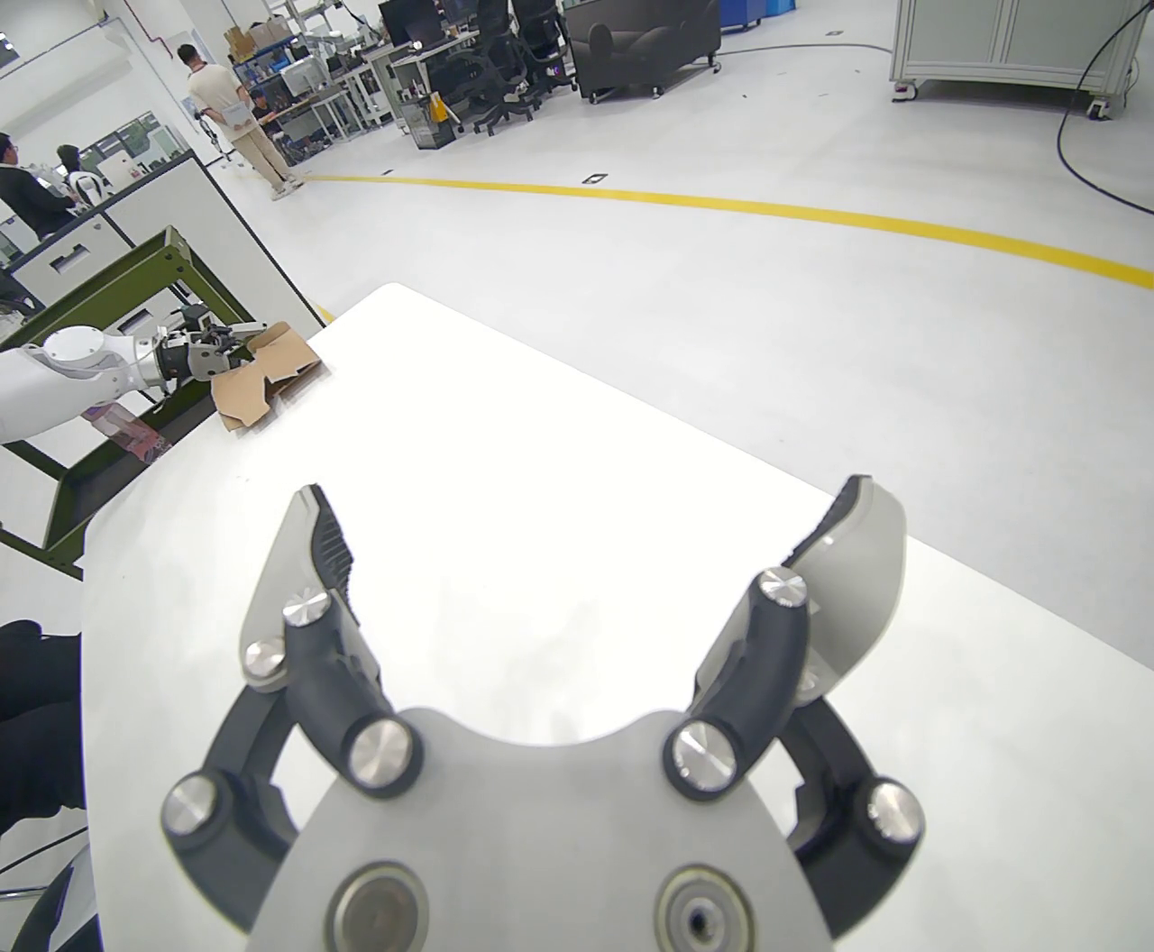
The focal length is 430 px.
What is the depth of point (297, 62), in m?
3.31
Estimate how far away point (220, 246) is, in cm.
126.0
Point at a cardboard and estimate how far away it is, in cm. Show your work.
Pixel: (242, 395)
Edges: (220, 414), (300, 336)
Span in pixels = sqrt((300 - 220)^2 + (414 - 336)^2) = 112 px
True span: about 15.1 cm
Distance from the camera = focal length * true span / span in pixels = 430 * 15.1 / 112 = 58.0 cm
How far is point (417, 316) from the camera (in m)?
0.61
